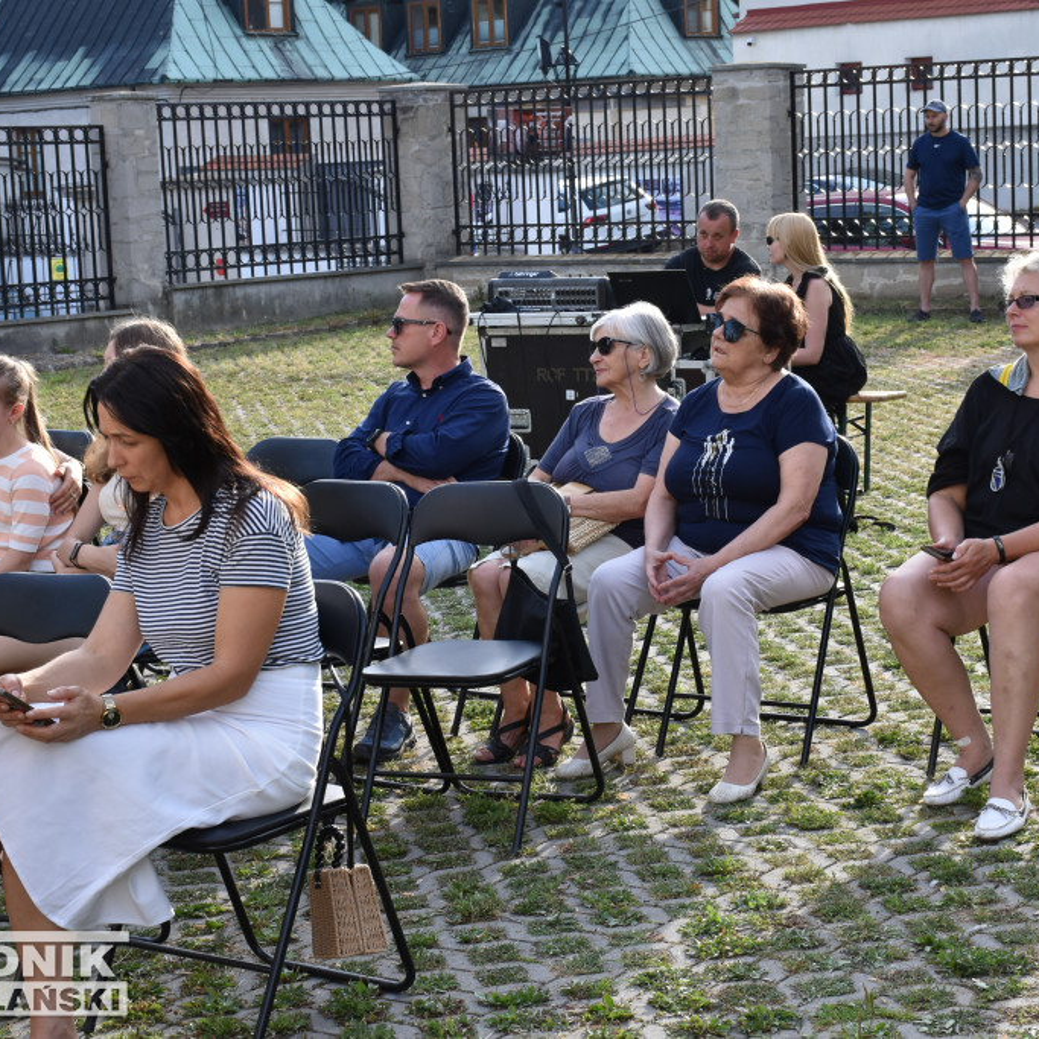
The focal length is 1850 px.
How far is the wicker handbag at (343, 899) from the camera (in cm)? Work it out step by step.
Endpoints: (332, 824), (342, 958)
True size ≈ 31.6 cm
Apparent size = √((342 − 332)² + (958 − 824)²) = 134 px
Depth = focal length × true size / apparent size = 1850 × 31.6 / 134 = 436.3 cm
